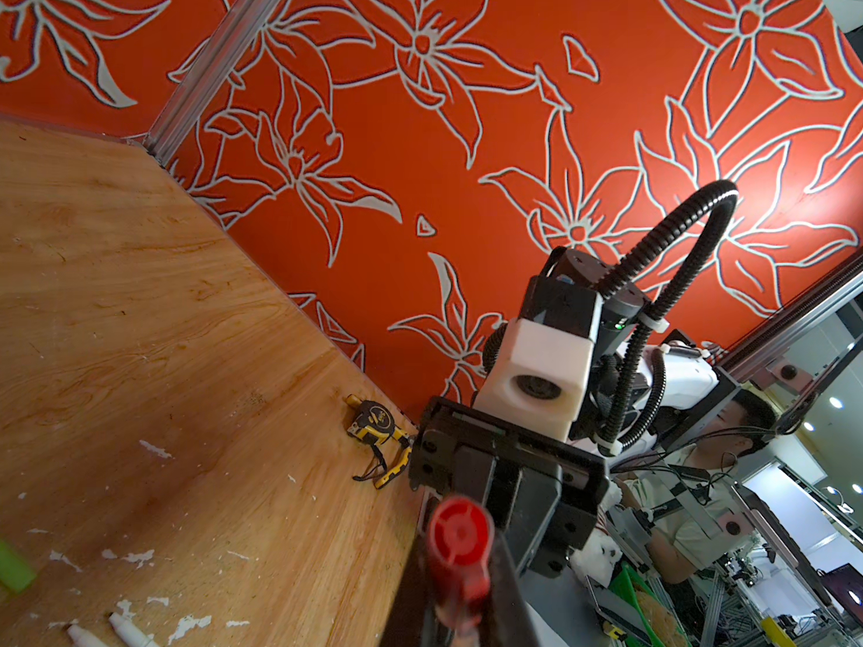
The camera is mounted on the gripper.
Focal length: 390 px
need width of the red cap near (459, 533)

1.1 cm

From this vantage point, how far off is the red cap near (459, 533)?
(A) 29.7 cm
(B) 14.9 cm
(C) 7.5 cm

C

